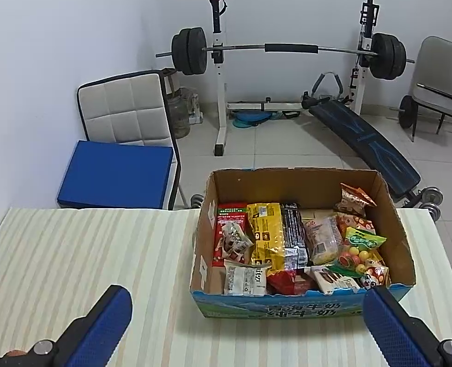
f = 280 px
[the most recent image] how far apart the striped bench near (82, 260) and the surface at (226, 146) roughly 154.0 cm
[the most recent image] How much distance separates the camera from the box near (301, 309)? roughly 37.7 cm
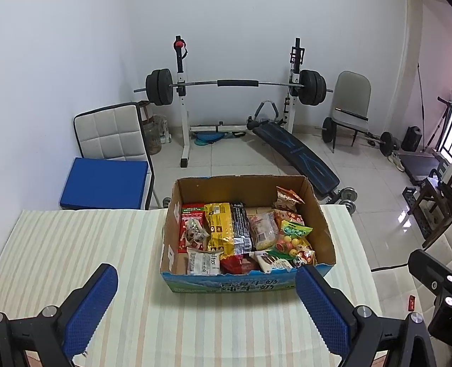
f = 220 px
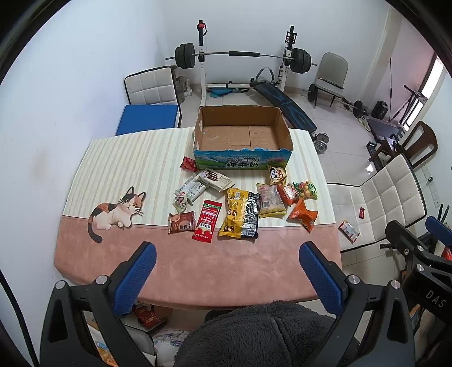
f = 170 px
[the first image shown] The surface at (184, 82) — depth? roughly 213.1 cm
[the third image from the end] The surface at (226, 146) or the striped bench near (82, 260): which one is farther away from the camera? the surface at (226, 146)
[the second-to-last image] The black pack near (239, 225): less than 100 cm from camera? yep
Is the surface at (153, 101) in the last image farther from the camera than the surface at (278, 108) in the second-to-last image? nope
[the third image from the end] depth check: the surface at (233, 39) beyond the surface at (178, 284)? yep
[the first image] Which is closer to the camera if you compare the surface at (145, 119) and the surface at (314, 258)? the surface at (314, 258)
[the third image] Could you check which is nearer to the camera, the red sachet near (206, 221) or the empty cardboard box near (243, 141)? the red sachet
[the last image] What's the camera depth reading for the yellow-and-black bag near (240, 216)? roughly 46.0 cm
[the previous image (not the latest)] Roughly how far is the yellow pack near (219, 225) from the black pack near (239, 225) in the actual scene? roughly 4.7 cm
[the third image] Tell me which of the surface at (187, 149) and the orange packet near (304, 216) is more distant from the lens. the surface at (187, 149)
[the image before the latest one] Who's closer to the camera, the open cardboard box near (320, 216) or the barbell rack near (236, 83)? the open cardboard box
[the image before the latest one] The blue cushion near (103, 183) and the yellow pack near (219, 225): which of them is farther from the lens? the blue cushion
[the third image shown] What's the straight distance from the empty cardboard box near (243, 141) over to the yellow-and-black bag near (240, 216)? roughly 27.8 cm
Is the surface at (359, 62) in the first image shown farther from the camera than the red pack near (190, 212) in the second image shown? yep
